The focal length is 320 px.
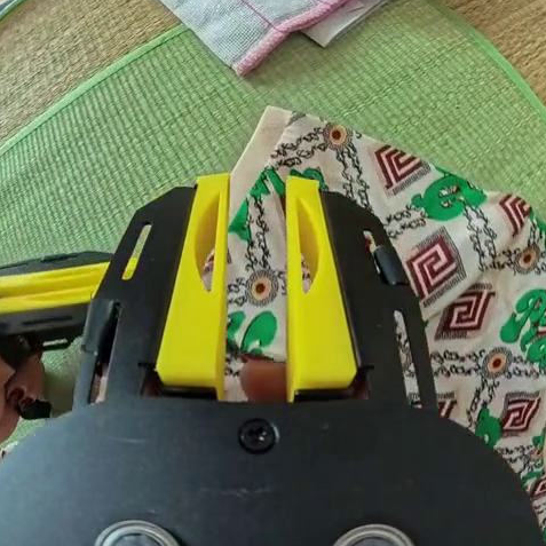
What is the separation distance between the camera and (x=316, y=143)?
19.3 cm

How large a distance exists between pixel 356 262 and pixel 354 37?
20.4 cm

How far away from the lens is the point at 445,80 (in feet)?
0.602

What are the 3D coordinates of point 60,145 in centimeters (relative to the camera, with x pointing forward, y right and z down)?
(21.5, -17.8, -9.6)

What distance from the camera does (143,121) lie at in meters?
0.208

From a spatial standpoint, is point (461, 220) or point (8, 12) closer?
point (461, 220)

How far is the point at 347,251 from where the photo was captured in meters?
0.089

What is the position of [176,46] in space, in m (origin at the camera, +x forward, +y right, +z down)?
(0.207, -0.079, -0.179)

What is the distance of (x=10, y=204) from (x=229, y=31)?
23.9 cm

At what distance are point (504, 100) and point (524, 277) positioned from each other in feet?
0.423

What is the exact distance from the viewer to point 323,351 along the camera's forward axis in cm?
7.1

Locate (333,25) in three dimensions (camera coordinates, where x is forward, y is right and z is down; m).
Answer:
(0.188, 0.049, -0.180)

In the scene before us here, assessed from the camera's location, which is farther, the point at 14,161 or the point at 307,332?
the point at 14,161

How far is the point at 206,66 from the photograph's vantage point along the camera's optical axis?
0.667 feet

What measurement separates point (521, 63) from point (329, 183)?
0.652 ft

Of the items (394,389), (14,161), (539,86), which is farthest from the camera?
(14,161)

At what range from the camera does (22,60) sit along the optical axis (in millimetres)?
225

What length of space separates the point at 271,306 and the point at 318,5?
0.220 meters

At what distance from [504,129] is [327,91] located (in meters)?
0.134

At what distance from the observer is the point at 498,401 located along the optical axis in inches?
6.97

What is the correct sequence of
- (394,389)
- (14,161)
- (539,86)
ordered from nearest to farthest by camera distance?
(394,389) < (539,86) < (14,161)

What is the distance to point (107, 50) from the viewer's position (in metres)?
0.215

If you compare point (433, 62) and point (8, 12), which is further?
point (8, 12)
